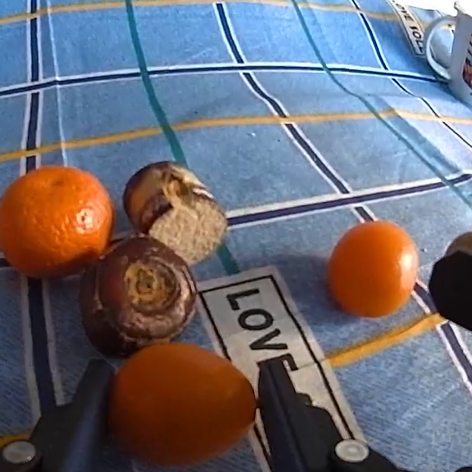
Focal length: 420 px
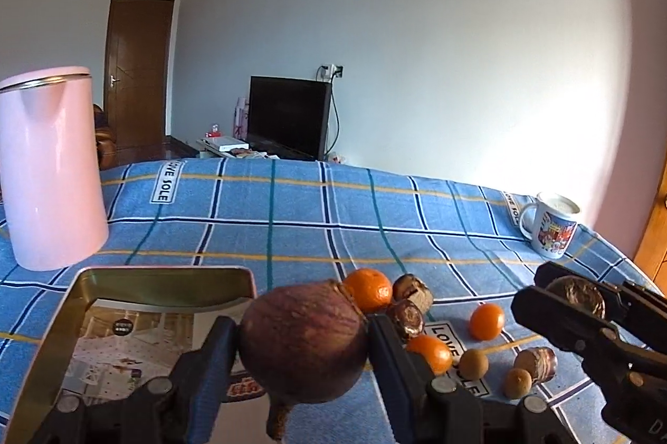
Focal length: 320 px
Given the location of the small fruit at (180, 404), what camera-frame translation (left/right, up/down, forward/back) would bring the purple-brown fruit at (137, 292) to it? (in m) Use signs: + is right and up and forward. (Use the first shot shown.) +0.014, -0.025, -0.034
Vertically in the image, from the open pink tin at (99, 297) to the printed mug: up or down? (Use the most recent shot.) up
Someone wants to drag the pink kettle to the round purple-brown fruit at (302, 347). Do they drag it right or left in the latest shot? right
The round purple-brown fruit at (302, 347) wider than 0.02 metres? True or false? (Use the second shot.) True.
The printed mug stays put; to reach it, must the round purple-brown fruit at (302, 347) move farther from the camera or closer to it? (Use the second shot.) farther
